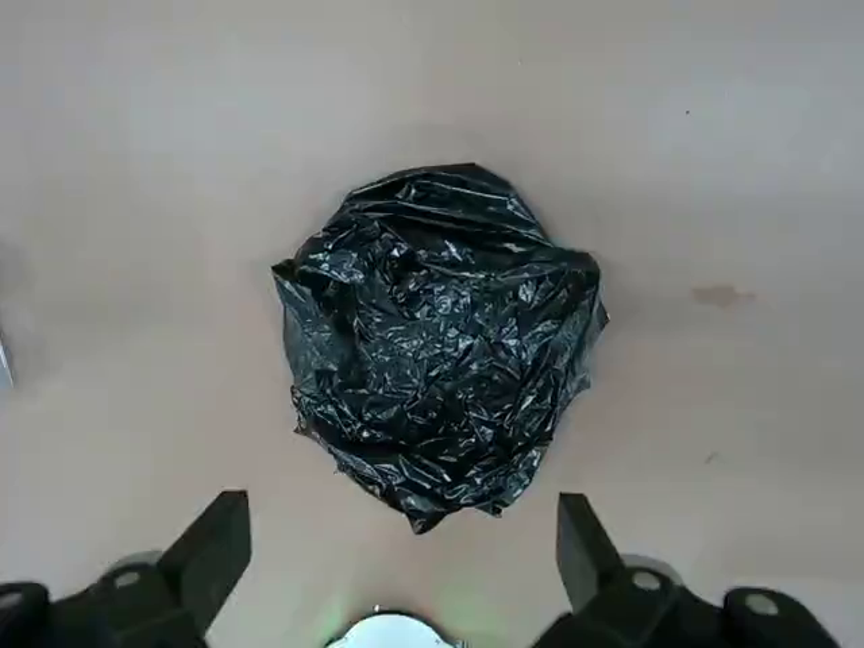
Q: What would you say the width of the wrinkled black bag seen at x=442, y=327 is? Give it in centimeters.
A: About 32.2 centimeters, judging by the image.
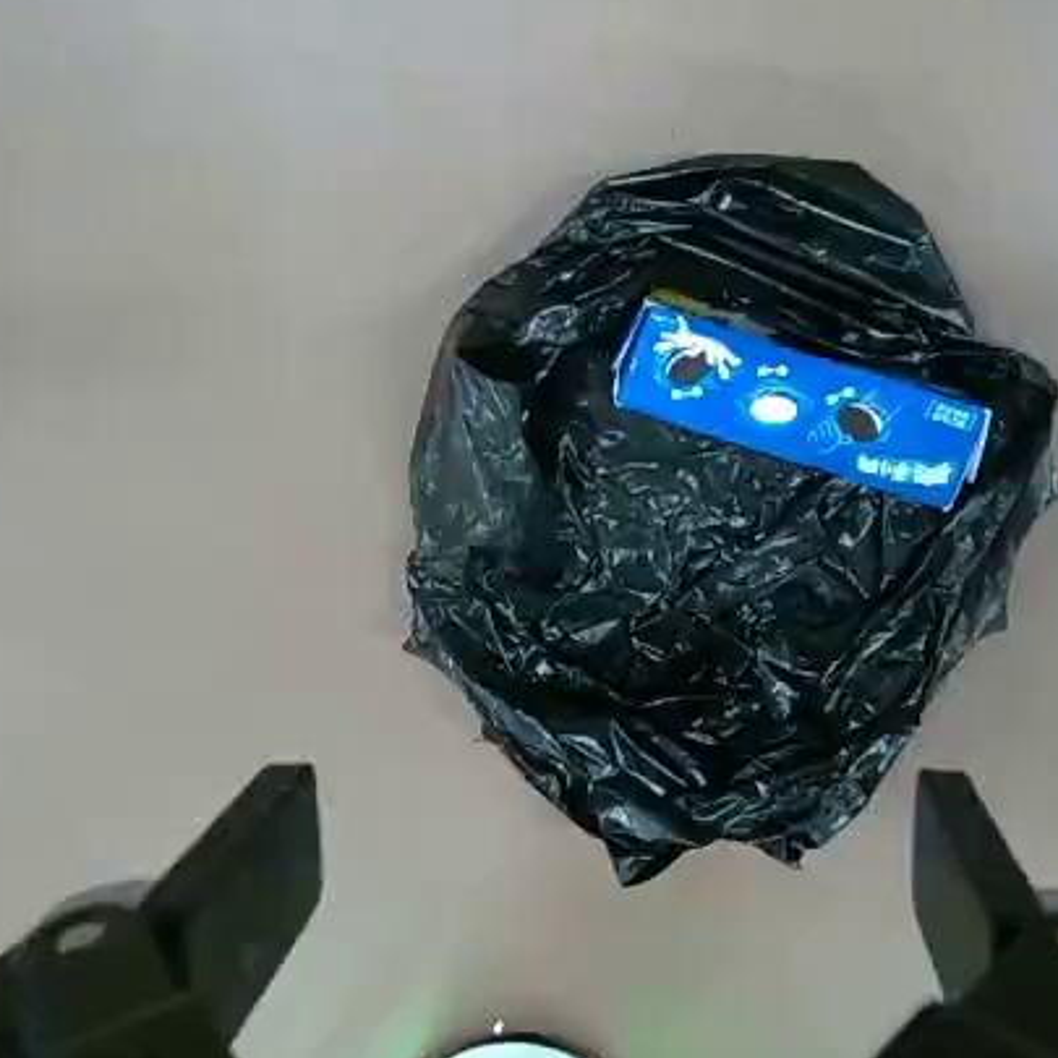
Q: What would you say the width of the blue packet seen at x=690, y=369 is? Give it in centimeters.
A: About 5.3 centimeters, judging by the image.
